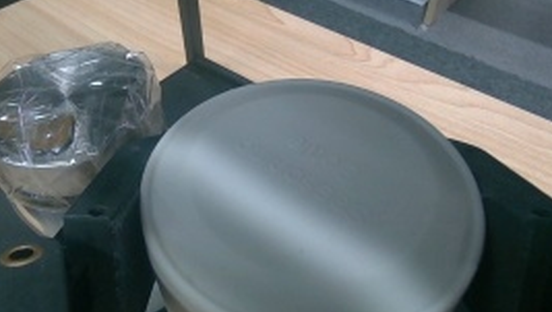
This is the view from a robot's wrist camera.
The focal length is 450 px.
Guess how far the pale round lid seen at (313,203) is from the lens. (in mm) 81 millimetres
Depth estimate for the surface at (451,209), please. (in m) 0.080 metres
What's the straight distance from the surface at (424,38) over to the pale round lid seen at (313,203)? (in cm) 163.1 centimetres
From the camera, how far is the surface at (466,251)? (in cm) 7.4 centimetres
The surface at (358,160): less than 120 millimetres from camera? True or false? true
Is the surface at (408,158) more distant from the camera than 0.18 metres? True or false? false
